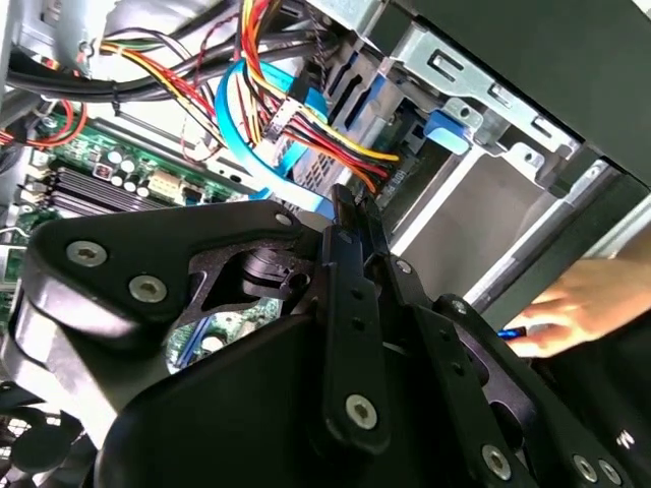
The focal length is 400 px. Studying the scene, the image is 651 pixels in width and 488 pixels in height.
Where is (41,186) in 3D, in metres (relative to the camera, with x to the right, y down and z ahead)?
(-0.187, -0.037, 0.263)

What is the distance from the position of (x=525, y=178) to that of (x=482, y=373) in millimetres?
131

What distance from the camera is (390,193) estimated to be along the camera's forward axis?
15.6cm

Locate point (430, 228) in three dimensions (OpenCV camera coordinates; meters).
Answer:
(0.071, -0.009, 0.270)

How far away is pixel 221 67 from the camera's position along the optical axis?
0.684ft

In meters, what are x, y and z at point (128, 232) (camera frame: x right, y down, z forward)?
(-0.039, -0.002, 0.080)

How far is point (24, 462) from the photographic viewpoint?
0.292 m

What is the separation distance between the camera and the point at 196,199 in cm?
29.9

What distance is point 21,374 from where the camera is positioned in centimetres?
7.8

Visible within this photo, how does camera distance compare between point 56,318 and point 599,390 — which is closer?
point 56,318

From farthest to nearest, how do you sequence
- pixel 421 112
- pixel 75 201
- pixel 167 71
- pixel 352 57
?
pixel 75 201 → pixel 352 57 → pixel 167 71 → pixel 421 112

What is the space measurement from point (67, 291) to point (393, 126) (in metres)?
0.125

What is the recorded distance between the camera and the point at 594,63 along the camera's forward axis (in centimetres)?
12.6

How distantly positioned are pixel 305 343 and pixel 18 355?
55 millimetres

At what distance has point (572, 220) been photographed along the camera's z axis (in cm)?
16.3

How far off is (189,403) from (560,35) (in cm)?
13.9

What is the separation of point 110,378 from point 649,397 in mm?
693

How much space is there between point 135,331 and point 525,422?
0.086 metres

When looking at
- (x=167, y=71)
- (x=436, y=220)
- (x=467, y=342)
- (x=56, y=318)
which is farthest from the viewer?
(x=436, y=220)

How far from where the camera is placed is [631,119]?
138 mm

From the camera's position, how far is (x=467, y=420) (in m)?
0.072

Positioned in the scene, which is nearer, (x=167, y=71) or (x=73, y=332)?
(x=73, y=332)

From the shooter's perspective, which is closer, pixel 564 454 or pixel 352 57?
pixel 564 454
